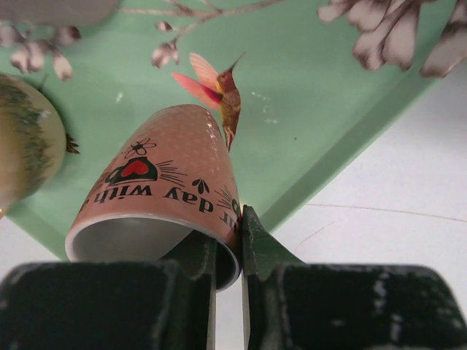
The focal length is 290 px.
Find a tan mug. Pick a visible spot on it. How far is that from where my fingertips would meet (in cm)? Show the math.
Where the fingertips would meet: at (232, 211), depth ≈ 14.9 cm
Tan mug: at (168, 186), depth ≈ 10.0 cm
Ahead = object depth − fingertip depth = 10.0 − 14.9 = -4.9 cm
Right of the fingertips ≈ -2.2 cm
Down from the fingertips ≈ -1.5 cm
Distance = √(ahead² + right² + down²) = √((-4.9)² + (-2.2)² + (-1.5)²) = 5.6 cm
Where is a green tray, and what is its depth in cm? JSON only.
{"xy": [315, 109], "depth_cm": 18.6}
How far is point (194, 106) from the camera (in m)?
0.153
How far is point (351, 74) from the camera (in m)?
0.173
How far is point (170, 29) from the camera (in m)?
0.190
